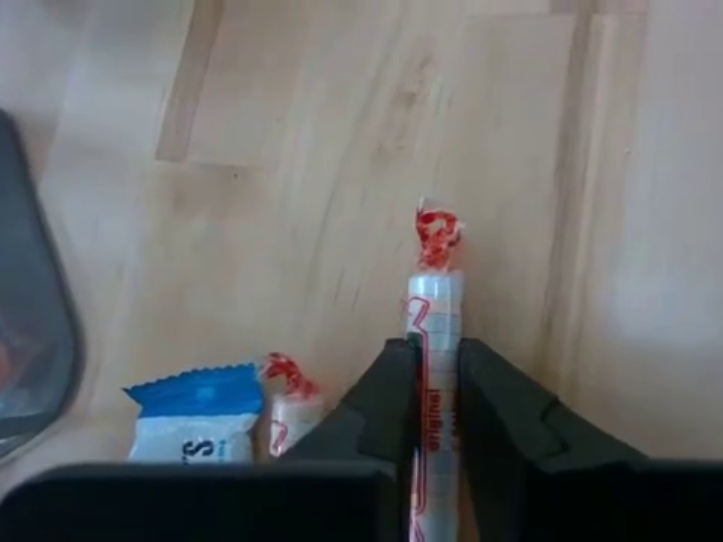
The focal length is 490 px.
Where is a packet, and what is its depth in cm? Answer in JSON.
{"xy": [201, 405], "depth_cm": 11.4}
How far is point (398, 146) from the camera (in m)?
0.12
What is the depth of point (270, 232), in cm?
12.6
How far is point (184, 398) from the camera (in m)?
0.12
